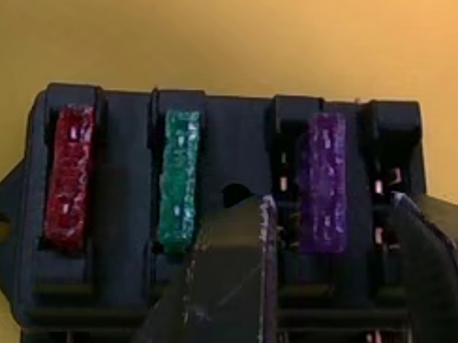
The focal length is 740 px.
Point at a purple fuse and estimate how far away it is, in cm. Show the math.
Position in the image: (323, 182)
Edges: (322, 113), (322, 252)
Size in pixels = 252 − 113 = 139 px
True size ≈ 2.3 cm
Distance = focal length × true size / size in pixels = 740 × 2.3 / 139 = 12.2 cm
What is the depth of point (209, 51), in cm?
14.5
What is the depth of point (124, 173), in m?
0.12
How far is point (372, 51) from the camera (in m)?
0.15
